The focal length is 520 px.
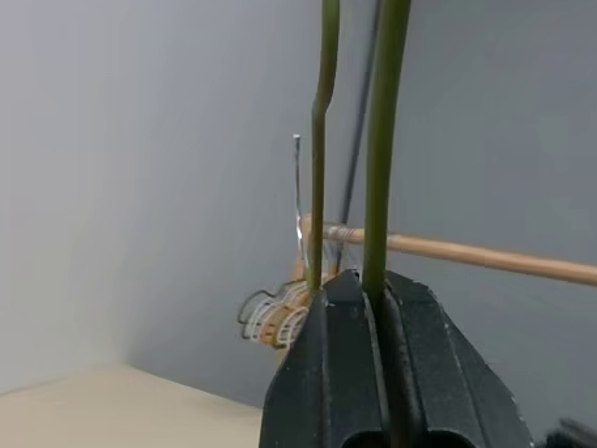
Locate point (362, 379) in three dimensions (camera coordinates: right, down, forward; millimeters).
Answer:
(8, 20, 64)

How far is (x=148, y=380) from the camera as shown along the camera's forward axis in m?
0.87

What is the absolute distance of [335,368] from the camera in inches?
2.56

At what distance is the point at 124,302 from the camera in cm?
85.8

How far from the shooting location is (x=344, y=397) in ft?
0.20

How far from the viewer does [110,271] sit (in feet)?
2.70

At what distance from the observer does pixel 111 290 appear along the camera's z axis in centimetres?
83.0

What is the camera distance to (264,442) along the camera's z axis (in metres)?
0.06

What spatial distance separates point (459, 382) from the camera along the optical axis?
0.208ft

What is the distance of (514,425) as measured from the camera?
2.37 inches

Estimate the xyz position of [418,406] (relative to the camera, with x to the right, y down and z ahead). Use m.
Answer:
(0.015, 0.022, 0.061)
